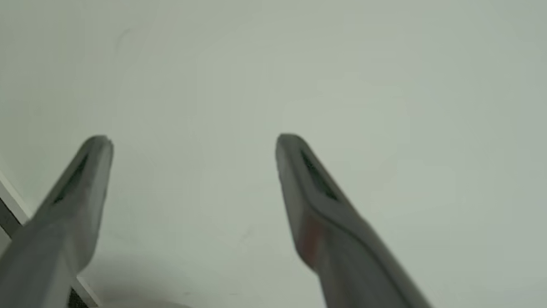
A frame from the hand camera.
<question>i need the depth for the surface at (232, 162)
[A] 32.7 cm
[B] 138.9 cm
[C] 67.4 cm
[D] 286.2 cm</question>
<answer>C</answer>
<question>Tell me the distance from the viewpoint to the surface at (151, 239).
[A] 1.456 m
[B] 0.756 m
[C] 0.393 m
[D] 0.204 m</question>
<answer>B</answer>
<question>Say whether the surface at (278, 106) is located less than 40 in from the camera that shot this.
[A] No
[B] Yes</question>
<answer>B</answer>
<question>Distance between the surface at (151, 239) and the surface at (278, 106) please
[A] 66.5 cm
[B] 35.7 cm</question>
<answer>B</answer>
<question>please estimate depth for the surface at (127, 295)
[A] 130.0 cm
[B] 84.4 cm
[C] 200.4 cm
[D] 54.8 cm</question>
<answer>B</answer>
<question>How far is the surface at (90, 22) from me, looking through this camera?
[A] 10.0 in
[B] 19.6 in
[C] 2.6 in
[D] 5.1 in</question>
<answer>B</answer>
